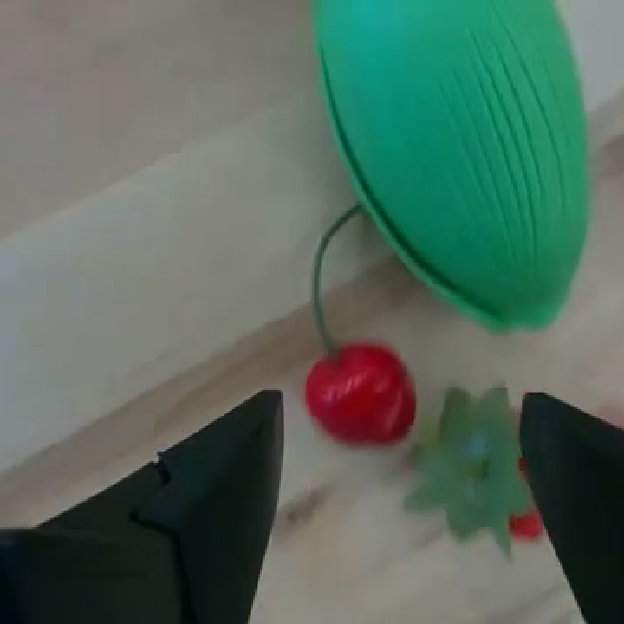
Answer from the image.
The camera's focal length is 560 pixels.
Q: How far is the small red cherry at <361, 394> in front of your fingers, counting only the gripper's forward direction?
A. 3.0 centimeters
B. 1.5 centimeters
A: B
